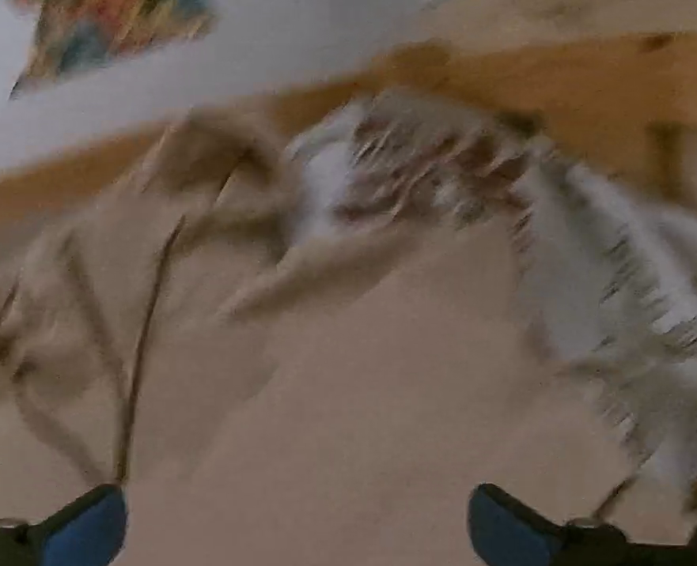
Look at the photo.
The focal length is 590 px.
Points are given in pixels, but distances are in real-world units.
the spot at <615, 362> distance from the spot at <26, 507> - 346 mm
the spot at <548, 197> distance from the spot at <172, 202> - 268 mm
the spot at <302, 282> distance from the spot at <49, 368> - 185 mm
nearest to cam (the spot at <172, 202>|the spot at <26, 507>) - the spot at <26, 507>
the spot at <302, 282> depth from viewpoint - 366 mm
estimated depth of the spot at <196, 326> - 360 mm
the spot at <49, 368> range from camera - 366 mm
